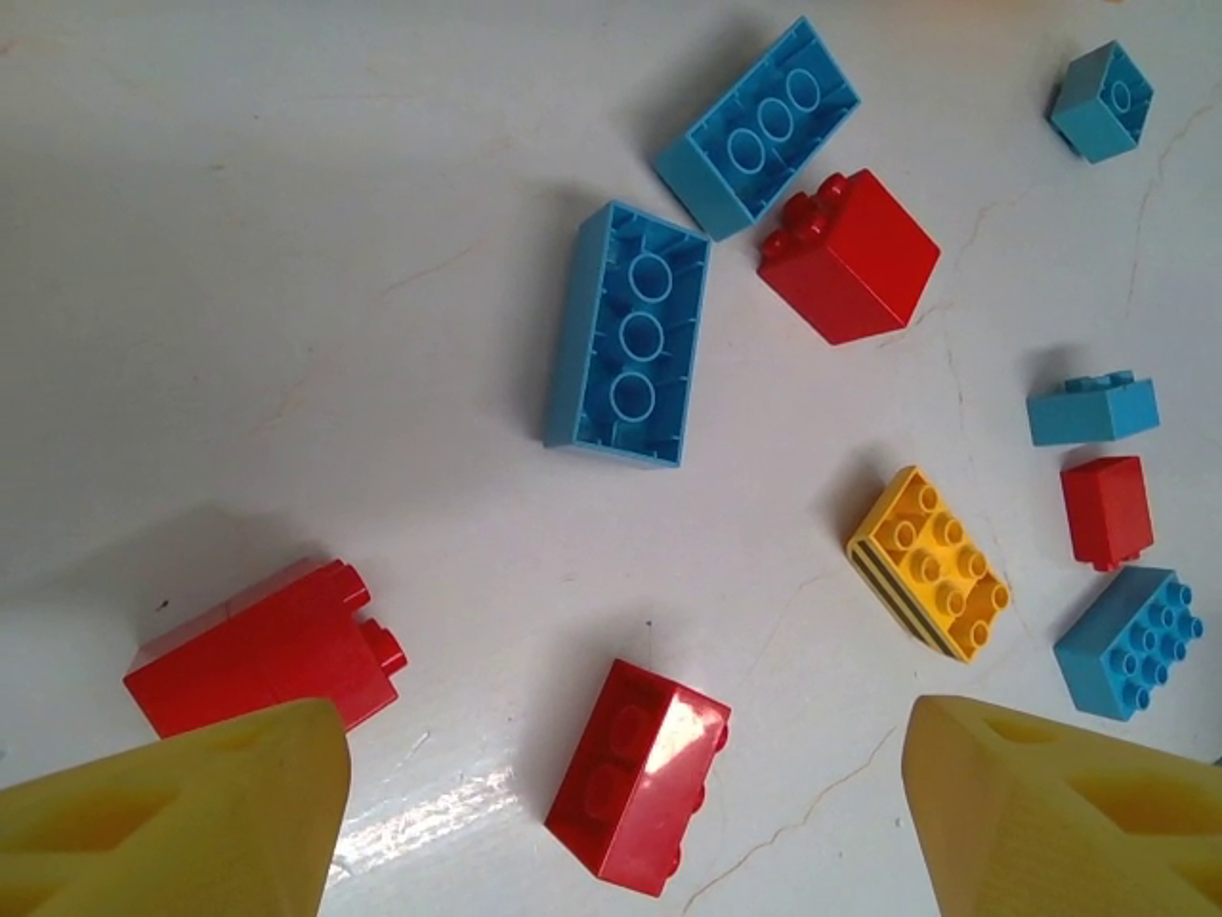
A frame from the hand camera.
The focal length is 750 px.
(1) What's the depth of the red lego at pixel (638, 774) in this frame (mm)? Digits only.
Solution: 178
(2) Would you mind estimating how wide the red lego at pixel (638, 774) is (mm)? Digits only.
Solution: 37
